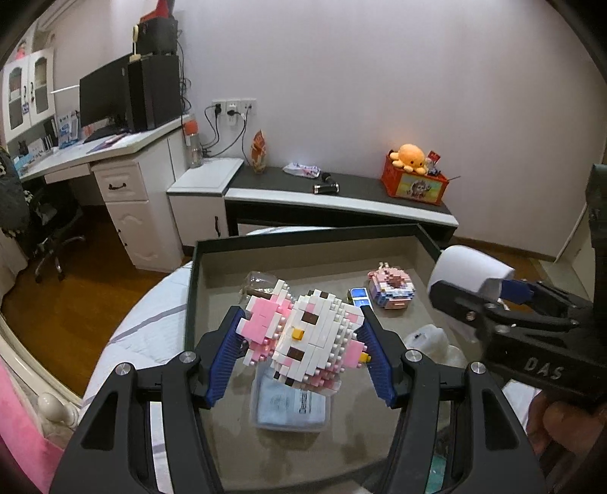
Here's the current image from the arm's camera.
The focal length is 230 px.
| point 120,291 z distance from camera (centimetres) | 98.6 |
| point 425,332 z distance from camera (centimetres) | 16.6 |
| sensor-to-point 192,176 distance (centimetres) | 104.2 |
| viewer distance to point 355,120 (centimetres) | 104.2 |
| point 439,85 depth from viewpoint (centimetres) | 83.3 |
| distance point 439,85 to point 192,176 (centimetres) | 138.0 |
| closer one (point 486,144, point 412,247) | point 412,247 |
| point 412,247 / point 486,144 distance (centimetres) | 140.1 |
